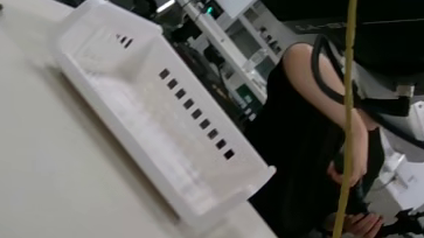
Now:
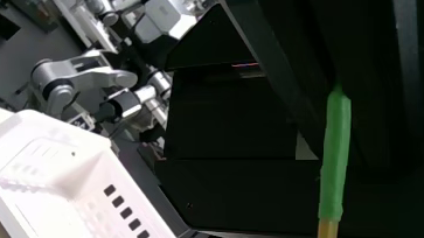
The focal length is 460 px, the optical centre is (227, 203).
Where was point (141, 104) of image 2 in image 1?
out of view
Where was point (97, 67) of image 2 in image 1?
out of view
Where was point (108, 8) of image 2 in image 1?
out of view
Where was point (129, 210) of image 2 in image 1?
[182, 91]
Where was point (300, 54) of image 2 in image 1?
out of view
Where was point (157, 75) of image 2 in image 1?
out of view
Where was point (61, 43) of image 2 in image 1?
out of view
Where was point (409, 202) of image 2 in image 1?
out of view
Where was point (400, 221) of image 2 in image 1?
out of view
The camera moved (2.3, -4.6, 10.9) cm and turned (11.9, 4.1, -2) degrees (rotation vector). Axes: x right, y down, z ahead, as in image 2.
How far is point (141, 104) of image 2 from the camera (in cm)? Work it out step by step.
In image 1: out of view, so can't triangulate
Estimated depth ≈ 211.1 cm
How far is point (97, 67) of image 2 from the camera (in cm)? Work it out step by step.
In image 1: out of view, so can't triangulate
Estimated depth ≈ 211.7 cm
